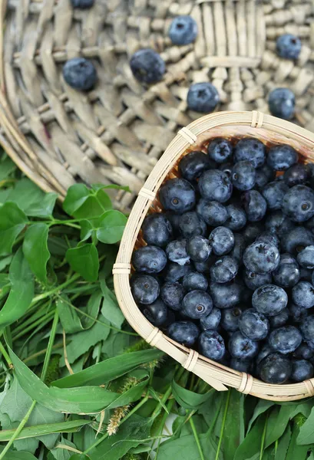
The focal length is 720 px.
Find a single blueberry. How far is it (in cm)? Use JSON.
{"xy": [269, 300], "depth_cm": 29.3}
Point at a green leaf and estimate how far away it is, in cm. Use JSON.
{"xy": [109, 368], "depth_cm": 31.3}
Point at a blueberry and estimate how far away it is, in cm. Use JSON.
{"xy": [177, 195], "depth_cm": 31.3}
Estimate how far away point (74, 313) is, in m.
0.34
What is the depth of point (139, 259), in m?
0.31
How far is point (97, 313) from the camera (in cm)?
34.5
